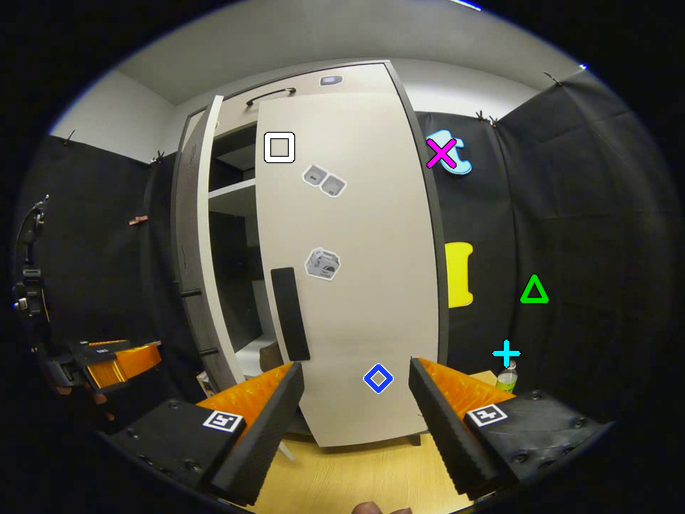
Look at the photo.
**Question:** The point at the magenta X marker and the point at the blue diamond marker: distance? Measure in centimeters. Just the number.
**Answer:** 108.0

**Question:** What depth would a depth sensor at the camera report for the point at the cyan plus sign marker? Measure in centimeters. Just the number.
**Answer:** 94.9

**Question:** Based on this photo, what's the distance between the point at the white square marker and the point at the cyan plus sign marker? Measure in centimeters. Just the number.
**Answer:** 146.2

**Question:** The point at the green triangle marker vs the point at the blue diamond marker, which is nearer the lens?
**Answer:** point at the blue diamond marker

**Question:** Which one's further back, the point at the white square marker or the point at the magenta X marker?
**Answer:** point at the magenta X marker

